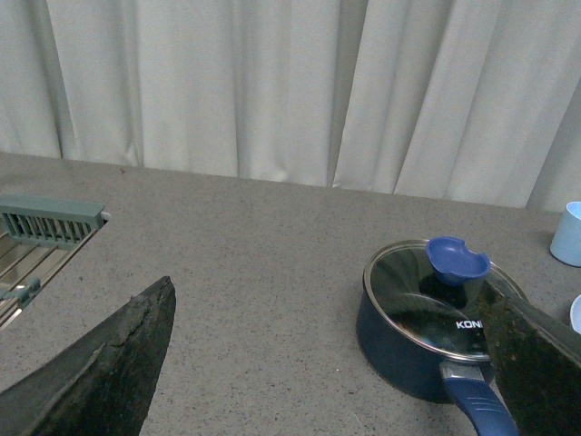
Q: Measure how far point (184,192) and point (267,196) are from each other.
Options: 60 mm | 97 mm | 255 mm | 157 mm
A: 157 mm
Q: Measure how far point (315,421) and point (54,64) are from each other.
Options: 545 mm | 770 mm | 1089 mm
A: 770 mm
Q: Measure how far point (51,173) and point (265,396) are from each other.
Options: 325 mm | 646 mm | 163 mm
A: 646 mm
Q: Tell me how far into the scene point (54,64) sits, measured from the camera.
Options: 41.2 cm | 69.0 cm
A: 69.0 cm
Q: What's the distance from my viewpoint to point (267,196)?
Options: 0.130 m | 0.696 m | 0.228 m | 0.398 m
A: 0.696 m
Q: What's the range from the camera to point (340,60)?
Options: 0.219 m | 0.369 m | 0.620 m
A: 0.620 m
